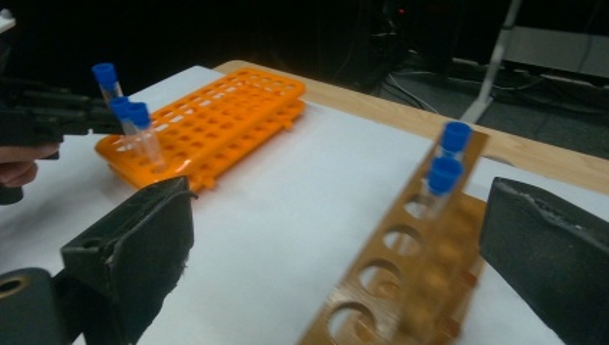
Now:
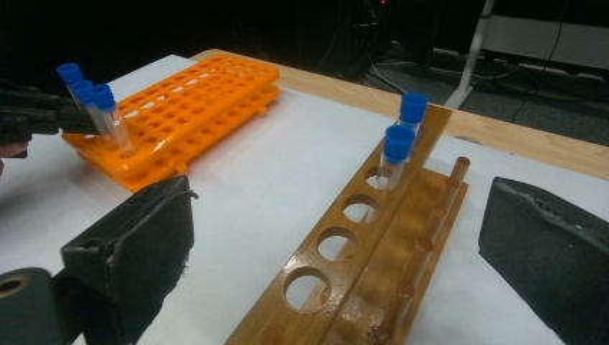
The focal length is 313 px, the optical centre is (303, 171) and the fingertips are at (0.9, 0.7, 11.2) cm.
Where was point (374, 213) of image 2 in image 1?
[414, 244]
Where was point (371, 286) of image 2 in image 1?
[407, 317]
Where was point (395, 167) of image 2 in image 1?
[437, 198]
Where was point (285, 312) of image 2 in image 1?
out of view
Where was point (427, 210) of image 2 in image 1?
[461, 235]
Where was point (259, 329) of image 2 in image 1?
out of view
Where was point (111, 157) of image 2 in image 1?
[142, 171]
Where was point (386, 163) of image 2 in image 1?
[428, 193]
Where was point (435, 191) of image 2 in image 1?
[469, 216]
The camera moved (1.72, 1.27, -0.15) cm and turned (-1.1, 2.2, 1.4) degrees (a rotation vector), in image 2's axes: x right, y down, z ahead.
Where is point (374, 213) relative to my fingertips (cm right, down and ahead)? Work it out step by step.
In image 1: (414, 244)
Lens distortion: small
Corrected for the turn = (414, 244) rotated by (1.1, -2.2, -1.4) degrees = (402, 234)
Disparity in x = 402 - 374 = 28 px
Pixels from centre = 402 - 303 = 99 px
Depth = (focal length × move right - pixels from centre × move ahead) / disparity = (313 × 1.72 - 99 × (-0.15)) / 28 = (538.36 - (-14.85)) / 28 = 553.21 / 28 = 19.8 cm
Right of the camera = (x - centre x) × depth / focal length = (374 - 303) × 19.8 / 313 = 4.5 cm
Down from the camera = (y - centre y) × depth / focal length = (213 - 171) × 19.8 / 313 = 2.7 cm
Offset = (right, down, depth) - fingertips = (4.5, 2.7, 19.8) - (0.9, 0.7, 11.2) = (3.6, 2.0, 8.6) cm
Between the fingers? no
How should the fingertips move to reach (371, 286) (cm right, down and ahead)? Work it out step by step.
In image 1: (407, 317)
Lens distortion: small
Corrected for the turn = (407, 317) rotated by (1.1, -2.2, -1.4) degrees = (396, 306)
Disparity in x = 396 - 371 = 25 px
Pixels from centre = 396 - 303 = 93 px
Depth = (focal length × move right - pixels from centre × move ahead) / disparity = (313 × 1.72 - 93 × (-0.15)) / 25 = (538.36 - (-13.95)) / 25 = 552.31 / 25 = 22.1 cm
Right of the camera = (x - centre x) × depth / focal length = (371 - 303) × 22.1 / 313 = 4.8 cm
Down from the camera = (y - centre y) × depth / focal length = (286 - 171) × 22.1 / 313 = 8.1 cm
Offset = (right, down, depth) - fingertips = (4.8, 8.1, 22.1) - (0.9, 0.7, 11.2) = (3.9, 7.4, 10.9) cm
Between the fingers? no
